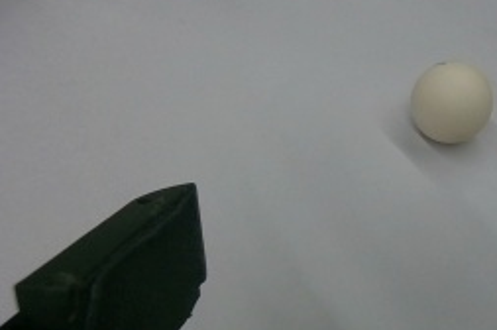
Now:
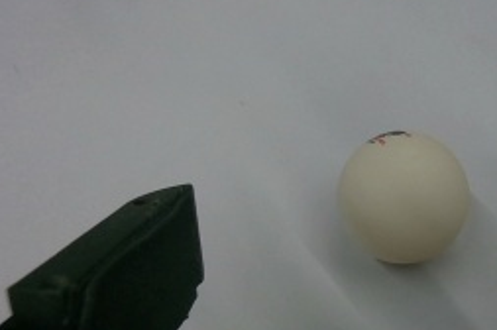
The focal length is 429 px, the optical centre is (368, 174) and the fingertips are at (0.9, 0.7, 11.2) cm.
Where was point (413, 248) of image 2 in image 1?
[454, 131]
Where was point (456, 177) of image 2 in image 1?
[487, 89]
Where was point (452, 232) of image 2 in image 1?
[480, 123]
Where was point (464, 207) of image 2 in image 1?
[488, 113]
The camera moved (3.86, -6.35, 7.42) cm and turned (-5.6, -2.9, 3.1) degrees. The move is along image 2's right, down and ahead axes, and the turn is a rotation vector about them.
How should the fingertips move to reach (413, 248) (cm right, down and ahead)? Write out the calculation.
Same point in image 1: (454, 131)
Lens distortion: small
Corrected for the turn = (454, 131) rotated by (5.6, 2.9, -3.1) degrees = (475, 82)
Shift in y = 82 - 248 = -166 px
Pixels from centre = 82 - 174 = -92 px
Depth = (focal length * move down - pixels from centre * move ahead) / shift = (429 * (-6.35) - (-92) * 7.42) / (-166) = (-2724.15 - (-682.64)) / (-166) = -2041.51 / (-166) = 12.3 cm
Right of the camera = (x - centre x) * depth / focal length = (413 - 368) * 12.3 / 429 = 1.3 cm
Down from the camera = (y - centre y) * depth / focal length = (248 - 174) * 12.3 / 429 = 2.1 cm
Offset = (right, down, depth) - fingertips = (1.3, 2.1, 12.3) - (0.9, 0.7, 11.2) = (0.4, 1.4, 1.1) cm
Would closing now pinch that exact spot? maybe
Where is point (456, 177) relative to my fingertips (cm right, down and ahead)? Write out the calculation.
Same point in image 1: (487, 89)
Lens distortion: small
Corrected for the turn = (487, 89) rotated by (5.6, 2.9, -3.1) degrees = (508, 35)
Shift in y = 35 - 177 = -142 px
Pixels from centre = 35 - 174 = -139 px
Depth = (focal length * move down - pixels from centre * move ahead) / shift = (429 * (-6.35) - (-139) * 7.42) / (-142) = (-2724.15 - (-1031.38)) / (-142) = -1692.77 / (-142) = 11.9 cm
Right of the camera = (x - centre x) * depth / focal length = (456 - 368) * 11.9 / 429 = 2.4 cm
Down from the camera = (y - centre y) * depth / focal length = (177 - 174) * 11.9 / 429 = 0.1 cm
Offset = (right, down, depth) - fingertips = (2.4, 0.1, 11.9) - (0.9, 0.7, 11.2) = (1.5, -0.6, 0.7) cm
Would closing now pinch that exact spot? maybe
